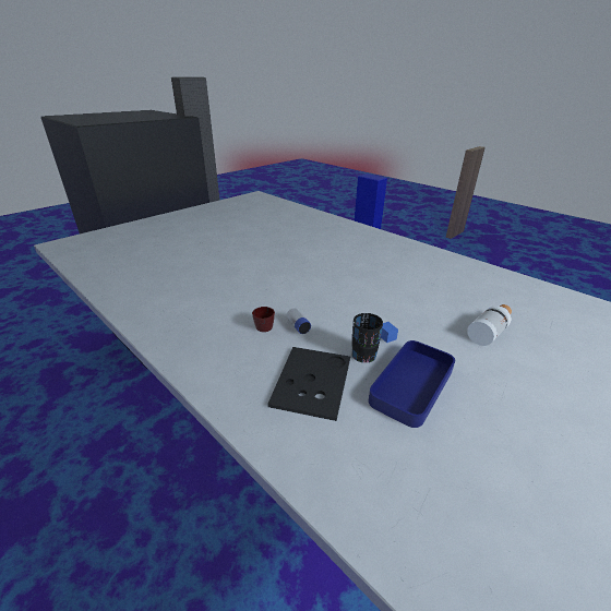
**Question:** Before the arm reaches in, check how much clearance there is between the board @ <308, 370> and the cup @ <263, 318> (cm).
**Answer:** 8.2

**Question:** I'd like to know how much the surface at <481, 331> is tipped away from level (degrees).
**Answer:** 90

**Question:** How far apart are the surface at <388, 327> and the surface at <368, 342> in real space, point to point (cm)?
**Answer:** 10.9

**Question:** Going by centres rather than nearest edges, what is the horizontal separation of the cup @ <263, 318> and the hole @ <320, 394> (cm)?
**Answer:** 24.5

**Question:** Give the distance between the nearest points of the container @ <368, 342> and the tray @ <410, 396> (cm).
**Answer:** 3.7

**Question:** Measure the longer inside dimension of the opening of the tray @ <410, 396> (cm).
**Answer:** 18.4

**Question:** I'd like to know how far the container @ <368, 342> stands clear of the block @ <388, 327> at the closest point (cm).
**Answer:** 4.1

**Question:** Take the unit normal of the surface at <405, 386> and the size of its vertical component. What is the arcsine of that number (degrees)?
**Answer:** 90

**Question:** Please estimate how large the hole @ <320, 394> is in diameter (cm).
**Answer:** 2.0

